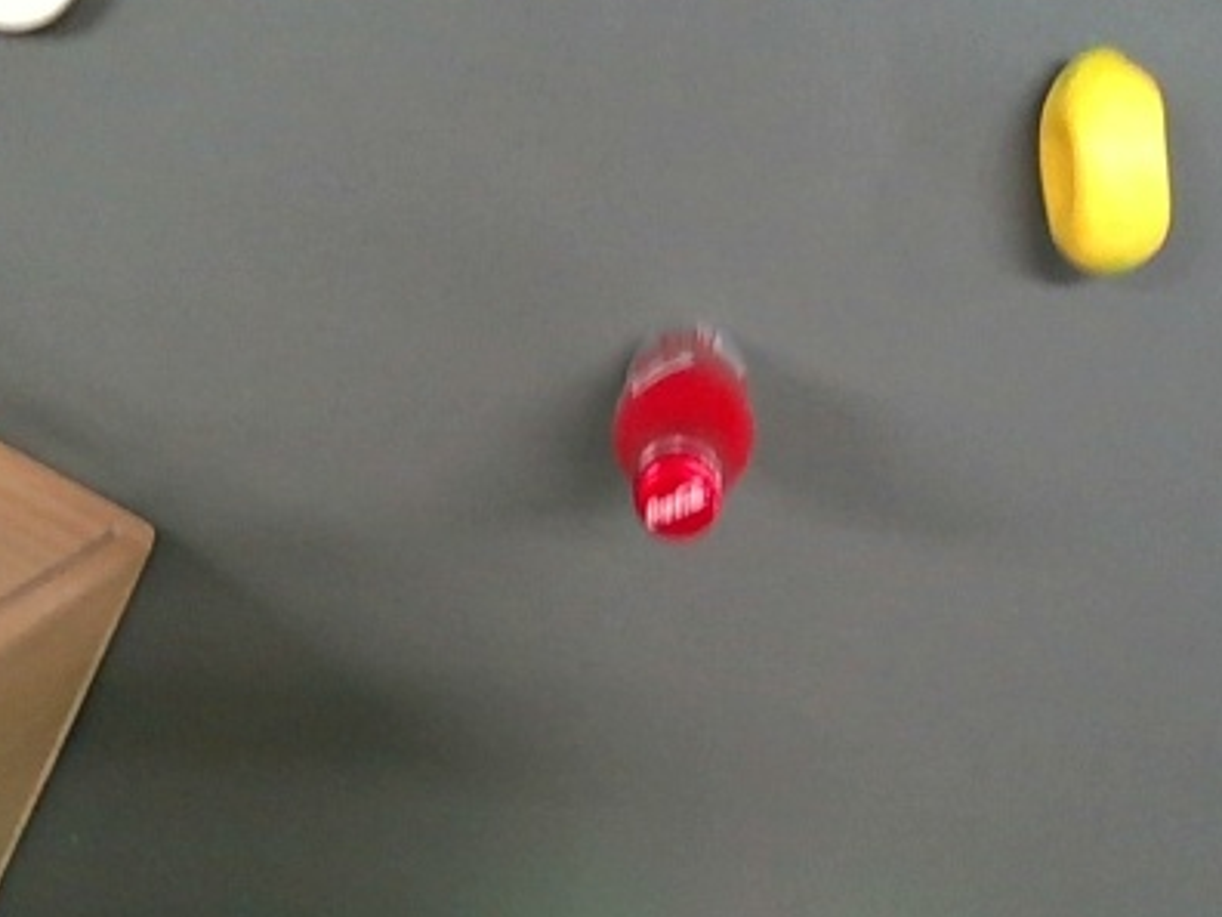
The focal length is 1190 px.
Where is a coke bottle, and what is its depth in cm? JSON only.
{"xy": [680, 430], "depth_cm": 39.9}
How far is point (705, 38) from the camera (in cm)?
48.4
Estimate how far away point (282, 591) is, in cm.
58.0
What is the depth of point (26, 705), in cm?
51.1
